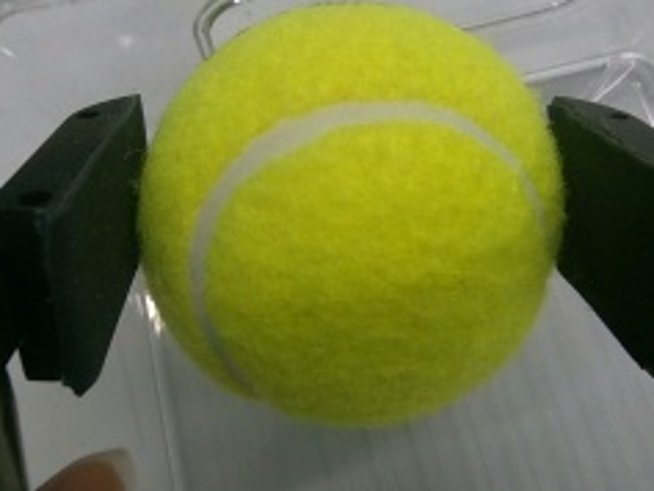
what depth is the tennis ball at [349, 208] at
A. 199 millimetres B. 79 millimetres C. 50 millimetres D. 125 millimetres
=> B
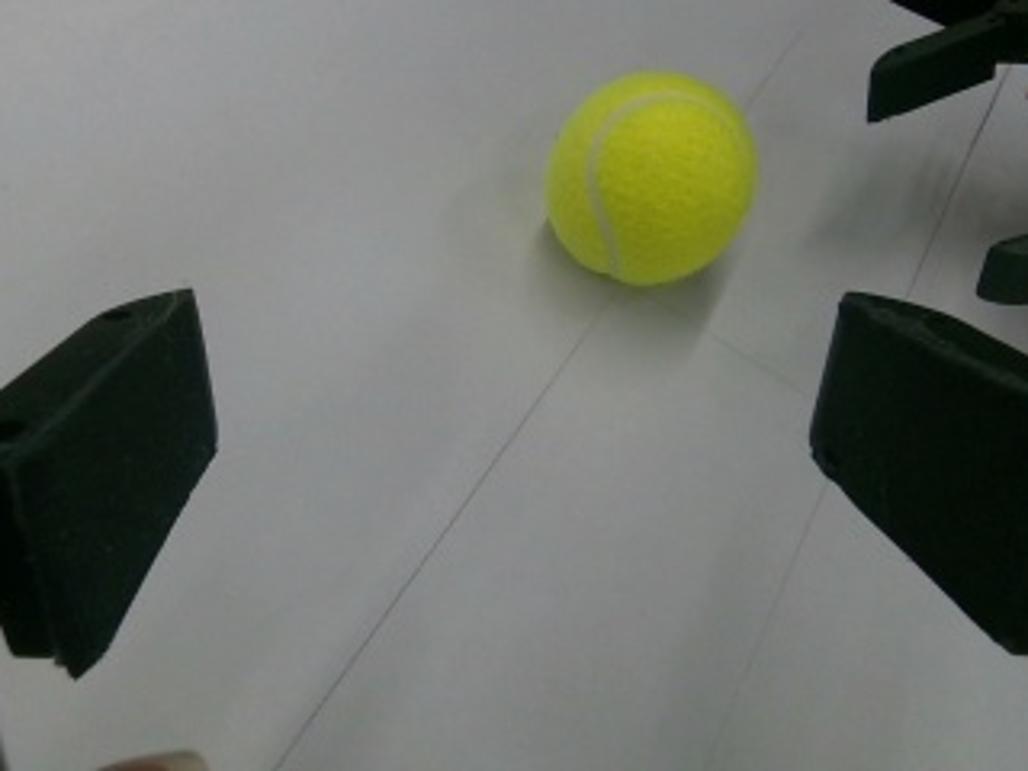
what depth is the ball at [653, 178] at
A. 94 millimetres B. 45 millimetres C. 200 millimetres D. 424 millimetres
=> C
